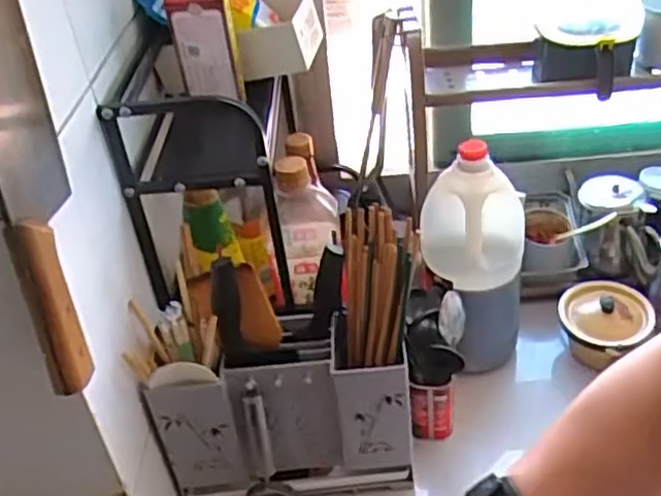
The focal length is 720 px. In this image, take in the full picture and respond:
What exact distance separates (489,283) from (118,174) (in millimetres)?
415

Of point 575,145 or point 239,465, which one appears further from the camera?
point 575,145

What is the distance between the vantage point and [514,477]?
0.428 meters

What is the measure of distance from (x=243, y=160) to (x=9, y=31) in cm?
35.5

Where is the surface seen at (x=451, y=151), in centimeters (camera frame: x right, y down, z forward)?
(18.8, -15.1, 109.0)

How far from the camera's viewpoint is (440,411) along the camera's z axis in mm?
803

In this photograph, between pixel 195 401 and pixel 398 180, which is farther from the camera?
pixel 398 180

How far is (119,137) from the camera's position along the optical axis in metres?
0.662

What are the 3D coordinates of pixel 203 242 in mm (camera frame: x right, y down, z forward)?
(-133, -7, 783)

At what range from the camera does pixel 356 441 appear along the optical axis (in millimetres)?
744

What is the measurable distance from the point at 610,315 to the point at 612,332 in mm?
24

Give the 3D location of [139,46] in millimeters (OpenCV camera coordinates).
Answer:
(-211, -226, 813)

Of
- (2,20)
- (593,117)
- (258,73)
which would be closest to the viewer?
(2,20)

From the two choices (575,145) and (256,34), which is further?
(575,145)

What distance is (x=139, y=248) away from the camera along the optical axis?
2.339 ft

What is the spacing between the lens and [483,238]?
2.671 feet

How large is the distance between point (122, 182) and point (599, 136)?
2.429ft

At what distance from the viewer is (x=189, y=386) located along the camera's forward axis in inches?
26.95

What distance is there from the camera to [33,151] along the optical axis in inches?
19.01

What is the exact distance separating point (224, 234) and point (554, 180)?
56.5cm

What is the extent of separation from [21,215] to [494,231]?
1.721 feet

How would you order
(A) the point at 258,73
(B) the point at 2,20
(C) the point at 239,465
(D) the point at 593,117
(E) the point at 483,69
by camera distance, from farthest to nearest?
1. (D) the point at 593,117
2. (E) the point at 483,69
3. (A) the point at 258,73
4. (C) the point at 239,465
5. (B) the point at 2,20

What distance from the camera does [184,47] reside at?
77.1 centimetres
